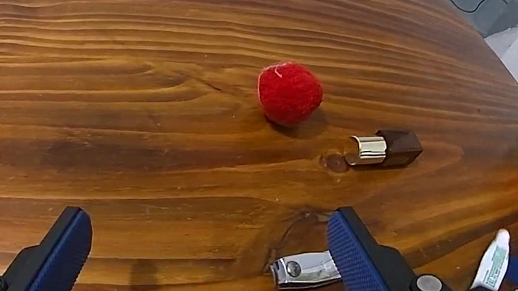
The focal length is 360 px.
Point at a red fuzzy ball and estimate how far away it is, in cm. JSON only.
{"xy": [289, 89], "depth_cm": 20.3}
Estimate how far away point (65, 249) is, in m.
0.092
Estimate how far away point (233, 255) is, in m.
0.164
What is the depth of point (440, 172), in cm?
23.5
